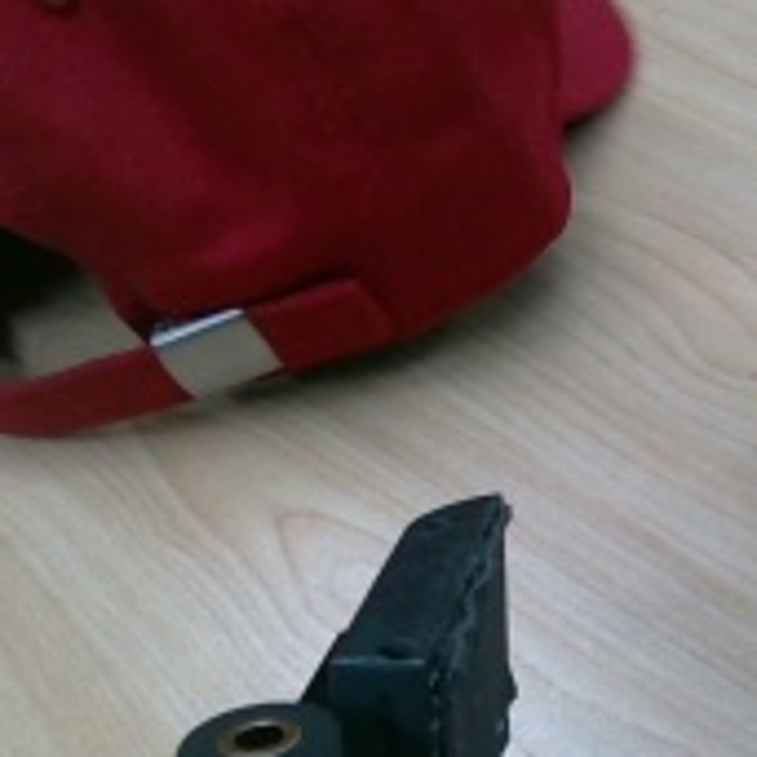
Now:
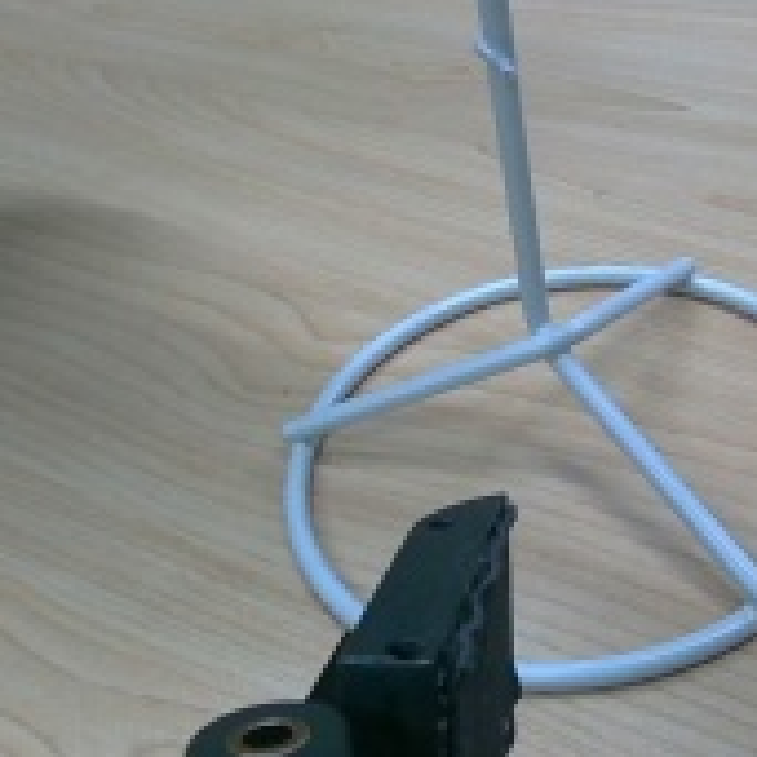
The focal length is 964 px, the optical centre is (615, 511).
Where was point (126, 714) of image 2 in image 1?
[617, 744]
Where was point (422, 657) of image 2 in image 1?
on the gripper
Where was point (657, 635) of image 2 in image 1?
out of view
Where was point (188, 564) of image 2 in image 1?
[666, 570]
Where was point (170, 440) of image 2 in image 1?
[627, 411]
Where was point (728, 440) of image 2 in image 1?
out of view
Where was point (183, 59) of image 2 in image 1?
out of view
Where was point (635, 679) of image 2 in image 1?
out of view
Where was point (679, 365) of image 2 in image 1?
out of view
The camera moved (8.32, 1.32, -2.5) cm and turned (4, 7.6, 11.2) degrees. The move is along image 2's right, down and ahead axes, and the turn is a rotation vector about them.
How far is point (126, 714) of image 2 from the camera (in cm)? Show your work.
Match in image 1: (617, 744)
Lens distortion: small
Corrected for the turn = (617, 744) rotated by (-4, -7.6, -11.2) degrees = (541, 825)
Shift in x = 541 - 126 = 415 px
Pixels from centre = 541 - 615 = -74 px
Depth = (focal length * move right - pixels from centre * move ahead) / shift = (964 * 8.32 - (-74) * (-2.5)) / 415 = (8020.48 - 185) / 415 = 7835.48 / 415 = 18.9 cm
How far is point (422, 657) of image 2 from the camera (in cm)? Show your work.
Match in image 1: it moves with the camera, so can't triangulate
Depth by eye ~ 7.3 cm
